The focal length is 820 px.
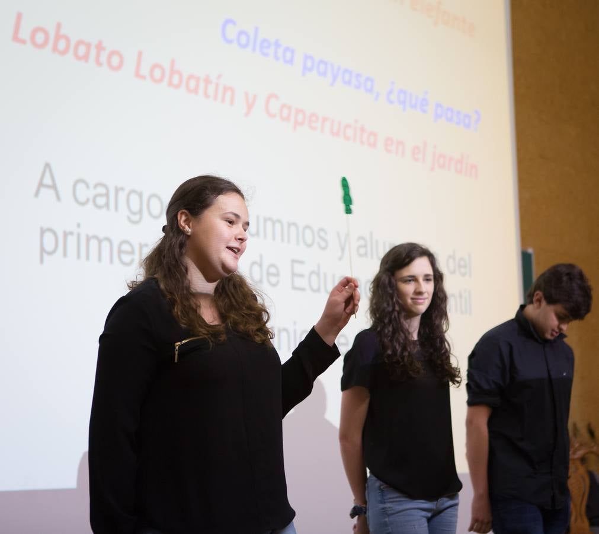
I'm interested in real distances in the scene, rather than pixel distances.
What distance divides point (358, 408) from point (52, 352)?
0.95 metres

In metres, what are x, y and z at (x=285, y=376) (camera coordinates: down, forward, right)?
(0.24, 1.82, -0.03)

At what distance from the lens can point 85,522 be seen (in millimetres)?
2604

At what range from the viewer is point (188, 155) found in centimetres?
306

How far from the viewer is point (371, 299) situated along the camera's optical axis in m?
2.67

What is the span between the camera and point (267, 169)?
337 cm

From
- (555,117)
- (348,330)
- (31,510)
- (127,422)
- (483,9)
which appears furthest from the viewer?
(555,117)

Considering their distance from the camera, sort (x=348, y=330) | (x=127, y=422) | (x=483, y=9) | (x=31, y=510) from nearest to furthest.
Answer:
(x=127, y=422) < (x=31, y=510) < (x=348, y=330) < (x=483, y=9)

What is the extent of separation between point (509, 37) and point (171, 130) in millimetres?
2673

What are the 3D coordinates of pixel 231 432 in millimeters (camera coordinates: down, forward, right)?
(314, 1558, -128)

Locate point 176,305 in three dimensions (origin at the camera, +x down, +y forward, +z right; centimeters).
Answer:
(8, 162, -24)

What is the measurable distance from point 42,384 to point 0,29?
111cm

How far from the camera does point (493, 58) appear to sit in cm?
476

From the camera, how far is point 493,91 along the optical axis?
4695 mm

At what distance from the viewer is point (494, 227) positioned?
453 centimetres

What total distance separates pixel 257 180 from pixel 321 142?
47 centimetres

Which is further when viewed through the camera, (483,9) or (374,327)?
(483,9)

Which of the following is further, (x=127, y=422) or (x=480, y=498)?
(x=480, y=498)

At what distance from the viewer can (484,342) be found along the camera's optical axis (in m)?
2.75

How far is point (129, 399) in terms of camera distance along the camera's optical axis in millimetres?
1525

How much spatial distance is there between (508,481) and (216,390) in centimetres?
138

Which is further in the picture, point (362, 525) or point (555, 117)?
point (555, 117)

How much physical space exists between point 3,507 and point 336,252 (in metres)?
1.74
